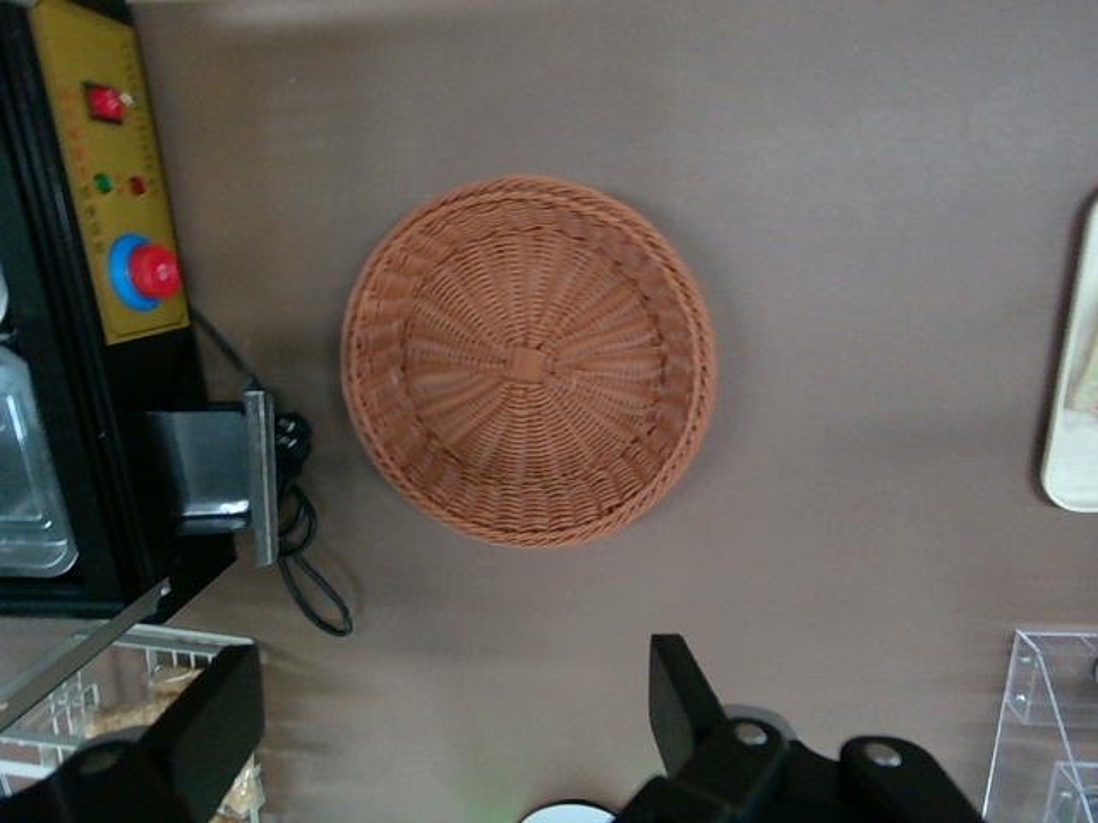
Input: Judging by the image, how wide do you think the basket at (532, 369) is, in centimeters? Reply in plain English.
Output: I'd say 29.0 centimetres.
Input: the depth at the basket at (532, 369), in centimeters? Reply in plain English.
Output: It's about 55.3 centimetres away.
